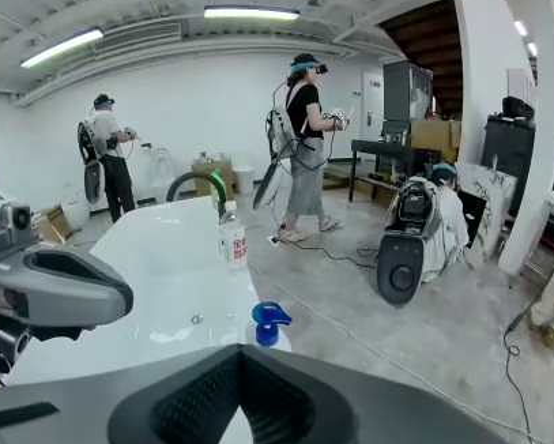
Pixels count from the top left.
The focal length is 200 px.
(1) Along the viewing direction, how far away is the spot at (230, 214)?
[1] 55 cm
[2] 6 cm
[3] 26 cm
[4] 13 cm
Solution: [1]
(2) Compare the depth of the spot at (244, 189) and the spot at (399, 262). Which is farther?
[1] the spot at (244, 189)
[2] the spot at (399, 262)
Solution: [1]
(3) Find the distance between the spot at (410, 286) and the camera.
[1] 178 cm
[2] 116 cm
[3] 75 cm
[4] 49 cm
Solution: [2]
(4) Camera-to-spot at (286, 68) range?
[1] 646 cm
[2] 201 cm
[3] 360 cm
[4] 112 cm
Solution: [3]
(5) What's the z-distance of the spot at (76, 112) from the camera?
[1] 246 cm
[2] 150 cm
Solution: [1]
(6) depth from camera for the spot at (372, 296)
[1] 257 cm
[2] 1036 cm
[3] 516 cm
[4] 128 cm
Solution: [4]
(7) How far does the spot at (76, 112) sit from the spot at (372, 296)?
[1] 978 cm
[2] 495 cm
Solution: [2]
